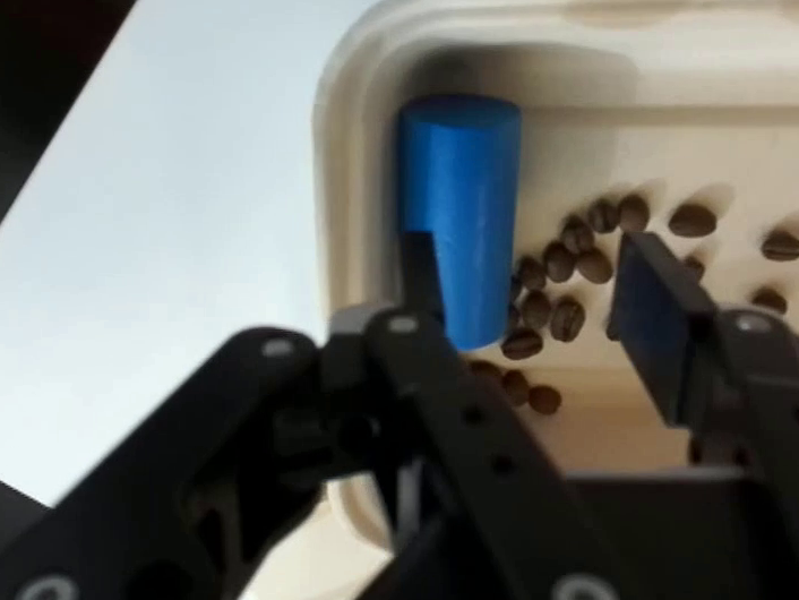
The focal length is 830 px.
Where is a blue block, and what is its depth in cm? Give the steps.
Position in the image: (469, 194)
Endpoints: (398, 223), (514, 223)
Apparent size = 514 − 398 = 116 px
Real size ≈ 2.8 cm
Depth = focal length × real size / apparent size = 830 × 2.8 / 116 = 20.0 cm
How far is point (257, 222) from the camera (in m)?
0.23
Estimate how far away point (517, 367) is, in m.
0.24
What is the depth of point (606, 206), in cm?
22.4
